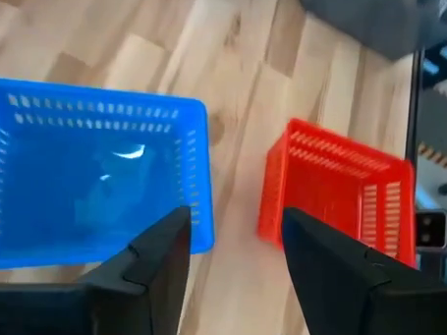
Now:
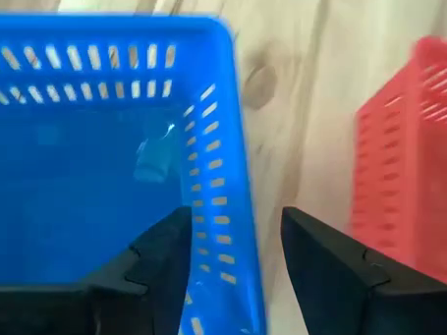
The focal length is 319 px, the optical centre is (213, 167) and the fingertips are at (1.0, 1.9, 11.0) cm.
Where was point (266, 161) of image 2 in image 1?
[216, 175]
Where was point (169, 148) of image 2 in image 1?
[163, 160]
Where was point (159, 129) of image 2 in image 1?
[159, 148]
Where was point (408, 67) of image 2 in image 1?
[285, 132]
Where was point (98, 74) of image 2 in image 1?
[127, 117]
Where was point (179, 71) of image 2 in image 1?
[174, 121]
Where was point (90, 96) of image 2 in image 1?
[119, 127]
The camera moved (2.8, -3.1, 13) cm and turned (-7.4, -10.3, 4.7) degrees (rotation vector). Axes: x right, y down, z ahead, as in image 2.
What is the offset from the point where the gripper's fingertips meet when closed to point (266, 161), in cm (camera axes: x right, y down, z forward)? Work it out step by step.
In image 1: (216, 175)
Lens distortion: small
Corrected for the turn = (216, 175) rotated by (7.4, 10.3, -4.7) degrees = (273, 131)
Shift in y = 131 − 161 = -30 px
Pixels from centre = 131 − 167 = -36 px
Depth = (focal length × move down − pixels from centre × move ahead) ÷ shift = (319 × (-3.1) − (-36) × 13) ÷ (-30) = (-988.9 − (-468)) ÷ (-30) = -520.9 ÷ (-30) = 17.4 cm
Right of the camera = (x − centre x) × depth ÷ focal length = (266 − 213) × 17.4 ÷ 319 = 2.9 cm
Down from the camera = (y − centre y) × depth ÷ focal length = (161 − 167) × 17.4 ÷ 319 = -0.3 cm
Offset = (right, down, depth) − fingertips = (2.9, -0.3, 17.4) − (1.0, 1.9, 11.0) = (1.9, -2.2, 6.4) cm
If I closed now, would that point be between the fingertips? no
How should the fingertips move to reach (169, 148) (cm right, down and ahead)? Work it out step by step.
In image 1: (163, 160)
Lens distortion: small
Corrected for the turn = (163, 160) rotated by (7.4, 10.3, -4.7) degrees = (218, 120)
Shift in x = 218 − 169 = 49 px
Pixels from centre = 218 − 213 = 5 px
Depth = (focal length × move right − pixels from centre × move ahead) ÷ shift = (319 × 2.8 − 5 × 13) ÷ 49 = (893.2 − 65) ÷ 49 = 828.2 ÷ 49 = 16.9 cm
Right of the camera = (x − centre x) × depth ÷ focal length = (169 − 213) × 16.9 ÷ 319 = -2.3 cm
Down from the camera = (y − centre y) × depth ÷ focal length = (148 − 167) × 16.9 ÷ 319 = -1.0 cm
Offset = (right, down, depth) − fingertips = (-2.3, -1.0, 16.9) − (1.0, 1.9, 11.0) = (-3.3, -2.9, 5.9) cm
If I closed now, would that point be between the fingertips? no
